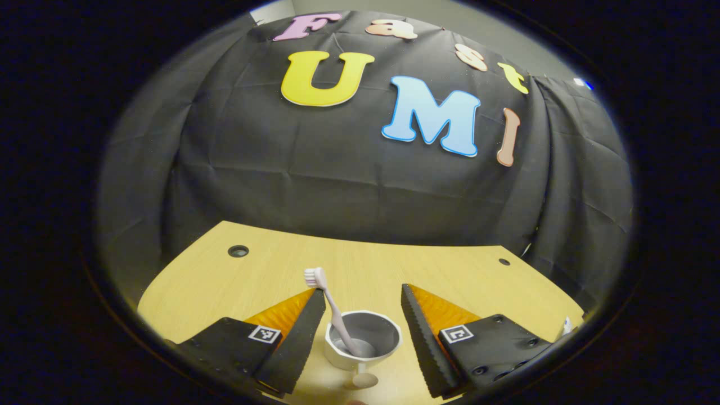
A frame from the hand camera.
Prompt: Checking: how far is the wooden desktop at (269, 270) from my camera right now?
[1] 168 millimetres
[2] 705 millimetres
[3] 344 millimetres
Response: 3

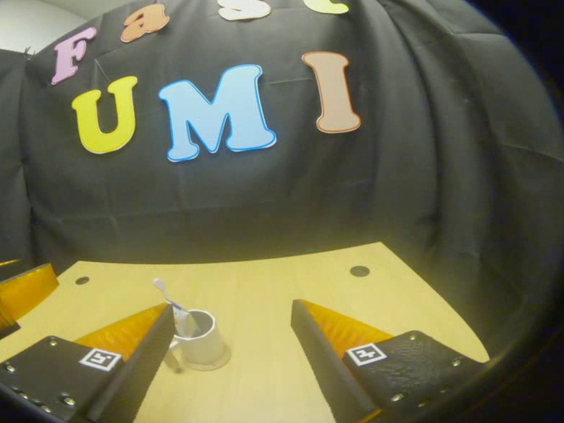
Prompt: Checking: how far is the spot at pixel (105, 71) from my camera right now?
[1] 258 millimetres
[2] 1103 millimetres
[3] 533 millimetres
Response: 3

